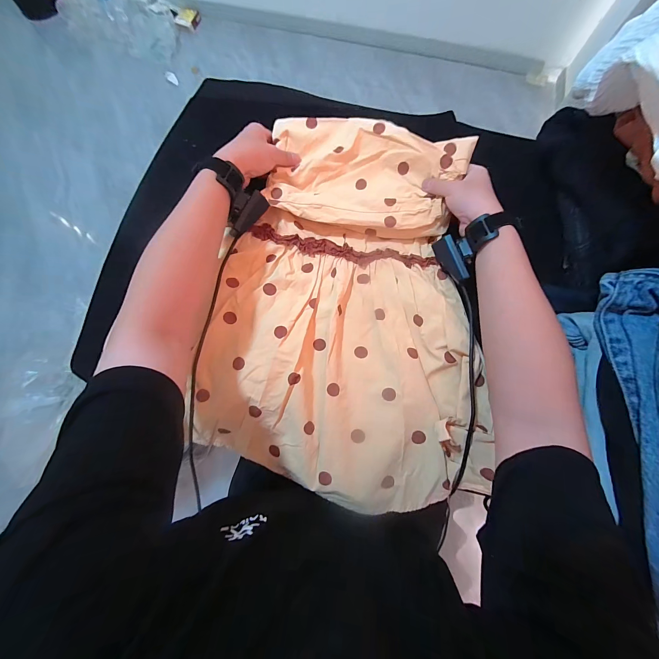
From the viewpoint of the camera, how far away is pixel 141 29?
153.8 centimetres

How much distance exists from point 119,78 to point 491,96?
2093 mm

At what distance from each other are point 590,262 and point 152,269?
561mm

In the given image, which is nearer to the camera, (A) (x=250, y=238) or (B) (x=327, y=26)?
(A) (x=250, y=238)

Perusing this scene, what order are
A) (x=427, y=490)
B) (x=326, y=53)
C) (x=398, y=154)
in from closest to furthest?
1. (x=427, y=490)
2. (x=398, y=154)
3. (x=326, y=53)

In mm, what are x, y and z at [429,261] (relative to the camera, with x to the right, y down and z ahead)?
(154, -104, 429)

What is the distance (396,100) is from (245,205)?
5.603 ft

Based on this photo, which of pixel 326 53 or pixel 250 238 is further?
pixel 326 53

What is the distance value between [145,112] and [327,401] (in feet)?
6.464

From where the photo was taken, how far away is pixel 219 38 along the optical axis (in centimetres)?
164.6

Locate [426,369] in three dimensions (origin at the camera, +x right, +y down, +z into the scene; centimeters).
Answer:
(14.0, 5.8, 40.2)

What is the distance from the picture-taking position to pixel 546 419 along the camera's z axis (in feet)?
0.894

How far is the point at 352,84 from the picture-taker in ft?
5.127

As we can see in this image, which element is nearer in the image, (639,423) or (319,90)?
(639,423)

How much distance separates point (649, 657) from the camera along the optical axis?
17.1cm

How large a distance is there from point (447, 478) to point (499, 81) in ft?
6.963

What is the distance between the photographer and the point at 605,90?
11.83 inches

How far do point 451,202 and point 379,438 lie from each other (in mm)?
340

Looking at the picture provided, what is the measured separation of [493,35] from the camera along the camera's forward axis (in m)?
1.543

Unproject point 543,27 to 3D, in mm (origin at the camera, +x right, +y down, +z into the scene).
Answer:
(1067, -1501, 1388)

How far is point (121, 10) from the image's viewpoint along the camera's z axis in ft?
5.082

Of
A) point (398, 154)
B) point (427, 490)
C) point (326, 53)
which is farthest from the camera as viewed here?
point (326, 53)

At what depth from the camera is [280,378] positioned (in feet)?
1.214
